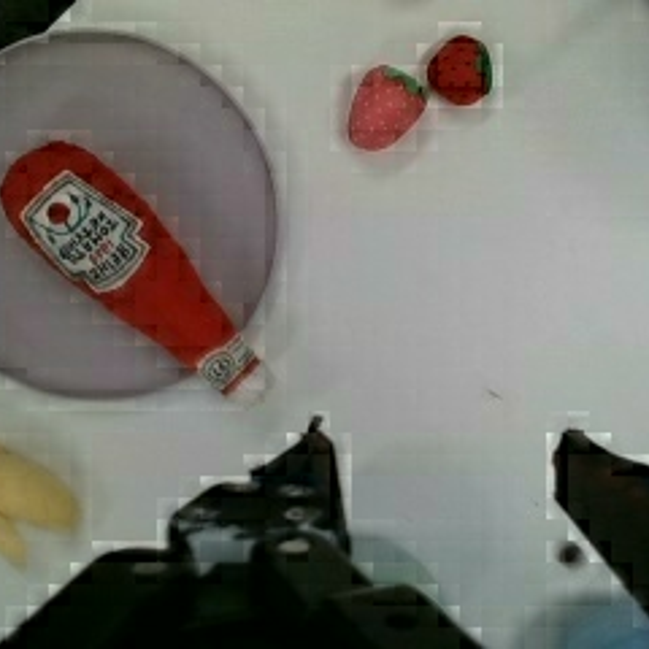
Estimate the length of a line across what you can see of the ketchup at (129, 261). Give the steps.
Real span ≈ 20.7 cm
Endpoints: (20, 161), (263, 384)
Span in the image = √((263 - 20)² + (384 - 161)²) = 330 px
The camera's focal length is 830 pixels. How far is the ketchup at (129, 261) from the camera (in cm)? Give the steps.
Distance from the camera = focal length · real span / span in the image = 830 · 20.7 / 330 = 52.1 cm
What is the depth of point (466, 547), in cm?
57.4
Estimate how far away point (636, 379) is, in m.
0.578
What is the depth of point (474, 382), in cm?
57.7
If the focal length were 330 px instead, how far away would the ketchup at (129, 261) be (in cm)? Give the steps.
Distance from the camera = focal length · real span / span in the image = 330 · 20.7 / 330 = 20.7 cm
